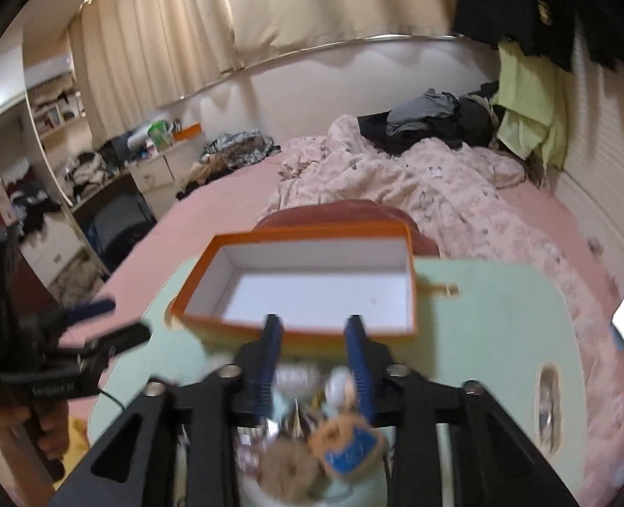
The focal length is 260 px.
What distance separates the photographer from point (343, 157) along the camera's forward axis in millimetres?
670

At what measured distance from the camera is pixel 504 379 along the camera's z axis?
0.159 meters

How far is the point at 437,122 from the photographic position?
2.648ft

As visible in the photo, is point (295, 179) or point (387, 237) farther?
point (295, 179)

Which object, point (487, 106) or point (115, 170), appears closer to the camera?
point (487, 106)

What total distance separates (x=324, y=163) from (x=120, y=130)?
179.0cm

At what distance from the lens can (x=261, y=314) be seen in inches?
11.11

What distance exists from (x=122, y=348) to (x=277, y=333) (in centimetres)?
11.4

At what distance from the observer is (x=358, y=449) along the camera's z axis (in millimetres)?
136

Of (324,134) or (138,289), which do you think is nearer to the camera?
(138,289)

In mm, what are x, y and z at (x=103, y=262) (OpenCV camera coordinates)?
(-1519, 58, 1396)

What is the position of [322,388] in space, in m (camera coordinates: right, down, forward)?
(0.009, 0.114, 0.194)

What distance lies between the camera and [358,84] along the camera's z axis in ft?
3.537

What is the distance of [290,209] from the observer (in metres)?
0.435

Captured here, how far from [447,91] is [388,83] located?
307 millimetres

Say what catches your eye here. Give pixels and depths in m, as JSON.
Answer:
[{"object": "blurry toys", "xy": [338, 440], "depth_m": 0.144}, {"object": "empty orange box", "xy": [309, 279], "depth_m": 0.306}, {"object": "pale green tray table", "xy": [491, 333], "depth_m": 0.198}]

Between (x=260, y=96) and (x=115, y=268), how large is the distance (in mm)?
1544

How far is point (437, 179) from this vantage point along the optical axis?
650 millimetres
